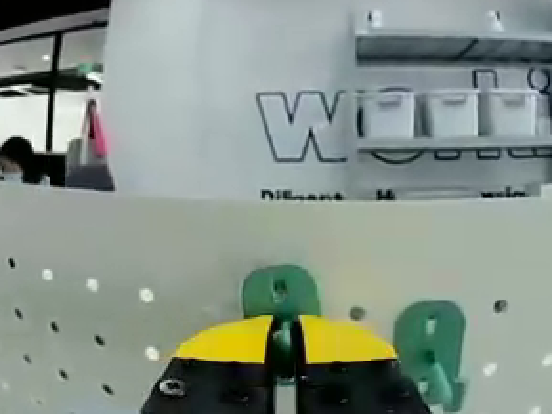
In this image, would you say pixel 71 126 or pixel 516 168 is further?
pixel 71 126

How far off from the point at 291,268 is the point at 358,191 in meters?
2.326

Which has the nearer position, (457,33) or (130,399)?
(130,399)

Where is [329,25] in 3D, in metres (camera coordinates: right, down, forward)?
(0.353, -1.179, 2.435)

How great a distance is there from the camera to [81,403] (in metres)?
0.164

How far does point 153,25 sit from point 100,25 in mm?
1211

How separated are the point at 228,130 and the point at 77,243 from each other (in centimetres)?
250.4

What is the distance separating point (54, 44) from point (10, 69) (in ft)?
2.308

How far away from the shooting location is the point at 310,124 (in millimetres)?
2515

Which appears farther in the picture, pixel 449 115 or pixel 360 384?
pixel 449 115

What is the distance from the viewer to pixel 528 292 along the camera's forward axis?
123 millimetres

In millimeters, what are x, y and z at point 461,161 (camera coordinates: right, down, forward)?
(1155, -252, 2326)

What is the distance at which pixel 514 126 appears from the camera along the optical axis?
176.8 cm

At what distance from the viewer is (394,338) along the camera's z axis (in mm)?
133

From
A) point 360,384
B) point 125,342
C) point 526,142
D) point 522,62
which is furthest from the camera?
point 522,62

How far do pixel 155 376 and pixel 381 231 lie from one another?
0.107 meters

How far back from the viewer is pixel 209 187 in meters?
2.640

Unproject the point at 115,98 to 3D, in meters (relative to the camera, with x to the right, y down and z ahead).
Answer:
(-1.089, -0.698, 2.497)

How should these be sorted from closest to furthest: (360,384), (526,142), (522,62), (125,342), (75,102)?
(360,384) → (125,342) → (526,142) → (522,62) → (75,102)

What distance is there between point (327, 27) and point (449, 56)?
0.824m

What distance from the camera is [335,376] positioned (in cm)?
8.4

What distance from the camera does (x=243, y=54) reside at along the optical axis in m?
2.535

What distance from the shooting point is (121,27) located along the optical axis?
2.453m
